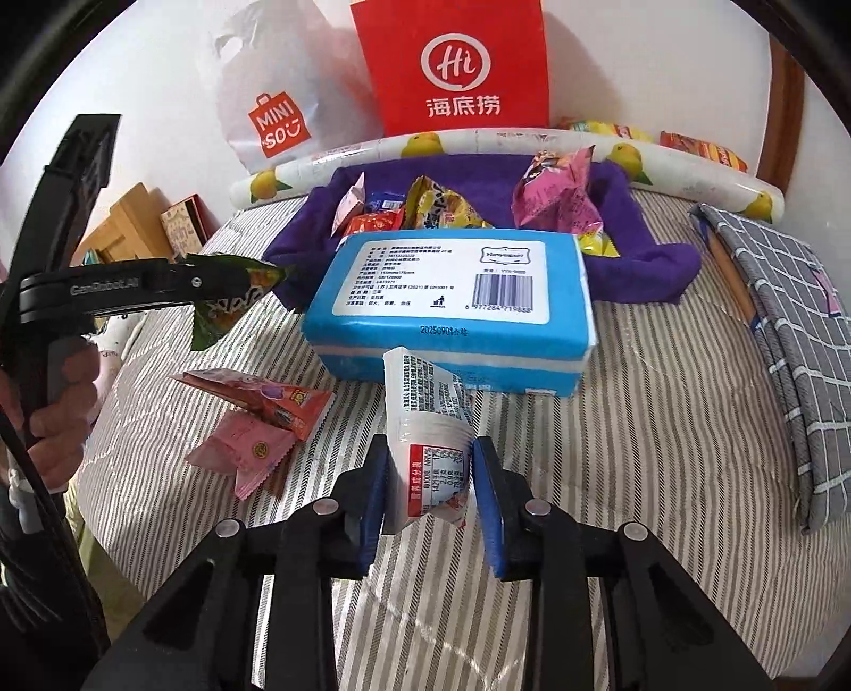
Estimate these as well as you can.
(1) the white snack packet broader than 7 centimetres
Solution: No.
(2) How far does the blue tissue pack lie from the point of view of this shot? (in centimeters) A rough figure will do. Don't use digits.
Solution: Sixteen centimetres.
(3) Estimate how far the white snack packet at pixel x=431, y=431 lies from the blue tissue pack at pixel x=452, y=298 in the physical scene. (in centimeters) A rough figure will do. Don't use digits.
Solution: Eight centimetres.
